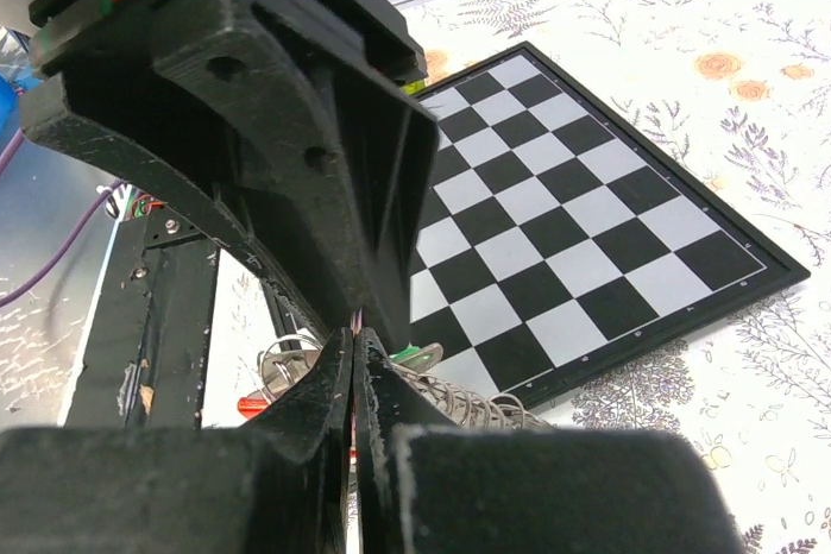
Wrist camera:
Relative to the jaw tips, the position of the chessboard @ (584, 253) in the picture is higher.
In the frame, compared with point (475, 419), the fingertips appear higher.
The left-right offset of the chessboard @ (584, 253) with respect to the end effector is 156 mm right.
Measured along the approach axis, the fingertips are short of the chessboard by 153 mm.
